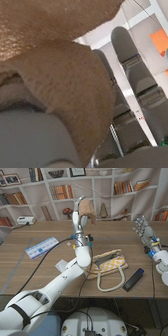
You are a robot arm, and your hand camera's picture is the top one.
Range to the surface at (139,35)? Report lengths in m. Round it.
0.58 metres
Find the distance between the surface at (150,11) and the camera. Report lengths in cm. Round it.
53 centimetres
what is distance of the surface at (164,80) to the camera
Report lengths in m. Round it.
0.59 metres
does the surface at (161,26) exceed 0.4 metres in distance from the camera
yes
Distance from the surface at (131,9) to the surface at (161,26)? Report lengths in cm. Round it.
9 centimetres
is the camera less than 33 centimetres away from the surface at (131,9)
no
